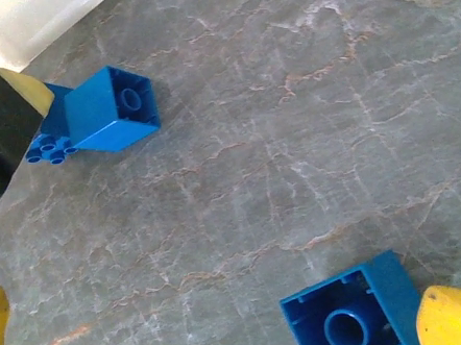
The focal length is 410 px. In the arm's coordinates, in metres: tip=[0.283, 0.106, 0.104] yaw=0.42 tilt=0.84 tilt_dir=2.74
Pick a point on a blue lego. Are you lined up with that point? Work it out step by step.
Blue lego: at (350, 322)
Spot straight below the gripper: (348, 262)
Offset right in the image ≈ 0.011 m
Offset up in the image ≈ -0.015 m
Image right, in the arm's axes = (cos(yaw), sin(yaw)) = (cos(0.42), sin(0.42)) = (0.913, 0.408)
Image up, in the arm's axes = (-sin(yaw), cos(yaw)) = (-0.408, 0.913)
Move = offset right × image right + offset up × image up = 0.011 × (0.913, 0.408) + (-0.015) × (-0.408, 0.913) = (0.016, -0.009) m
Goal = tip + move = (0.283, 0.106) + (0.016, -0.009) = (0.299, 0.097) m
Distance to move = √(0.016² + (-0.009)²) = 0.018 m
Lined up (within 0.02 m)? 0.018 < 0.02, so yes
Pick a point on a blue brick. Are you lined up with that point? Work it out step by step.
Blue brick: at (112, 109)
Spot straight below the gripper: (348, 262)
Offset right in the image ≈ -0.104 m
Offset up in the image ≈ 0.071 m
Image right, in the arm's axes = (cos(yaw), sin(yaw)) = (cos(0.42), sin(0.42)) = (0.913, 0.408)
Image up, in the arm's axes = (-sin(yaw), cos(yaw)) = (-0.408, 0.913)
Move = offset right × image right + offset up × image up = -0.104 × (0.913, 0.408) + 0.071 × (-0.408, 0.913) = (-0.124, 0.022) m
Goal = tip + move = (0.283, 0.106) + (-0.124, 0.022) = (0.159, 0.128) m
Distance to move = √((-0.124)² + 0.022²) = 0.126 m
Lined up (within 0.02 m)? 0.126 ≥ 0.02, so no
